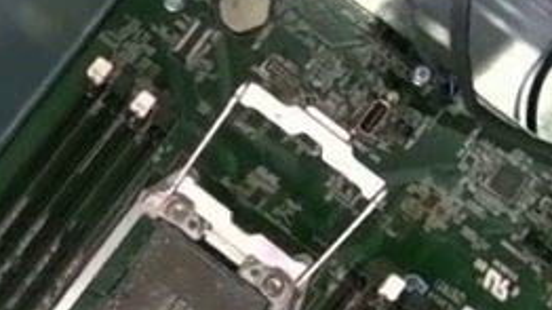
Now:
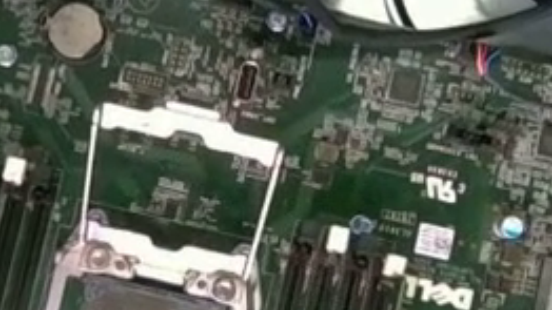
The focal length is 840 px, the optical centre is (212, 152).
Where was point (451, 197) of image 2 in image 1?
[503, 295]
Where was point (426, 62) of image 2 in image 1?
[534, 169]
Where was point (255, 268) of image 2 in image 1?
[308, 280]
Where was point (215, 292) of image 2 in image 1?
[265, 284]
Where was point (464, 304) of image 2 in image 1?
out of view
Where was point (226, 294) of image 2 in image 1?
[273, 290]
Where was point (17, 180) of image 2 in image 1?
[142, 113]
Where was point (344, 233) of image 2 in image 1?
[400, 284]
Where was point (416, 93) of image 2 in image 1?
[512, 192]
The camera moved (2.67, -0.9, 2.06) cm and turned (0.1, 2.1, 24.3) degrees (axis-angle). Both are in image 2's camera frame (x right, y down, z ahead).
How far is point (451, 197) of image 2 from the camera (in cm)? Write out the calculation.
Match in image 1: (503, 295)
Lens distortion: small
Without the rotation = (503, 295) rotated by (-0.1, -2.1, -24.3) degrees = (503, 170)
Disparity in x = 503 - 451 = 52 px
Pixels from centre = 503 - 212 = 291 px
Depth = (focal length × move right - pixels from centre × move ahead) / disparity = (840 × 2.67 - 291 × 2.06) / 52 = (2242.8 - 599.46) / 52 = 1643.34 / 52 = 31.6 cm
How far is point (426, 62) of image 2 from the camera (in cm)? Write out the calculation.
Match in image 1: (534, 169)
Lens distortion: small
Without the rotation = (534, 169) rotated by (-0.1, -2.1, -24.3) degrees = (479, 44)
Disparity in x = 479 - 426 = 53 px
Pixels from centre = 479 - 212 = 267 px
Depth = (focal length × move right - pixels from centre × move ahead) / disparity = (840 × 2.67 - 267 × 2.06) / 53 = (2242.8 - 550.02) / 53 = 1692.78 / 53 = 31.9 cm
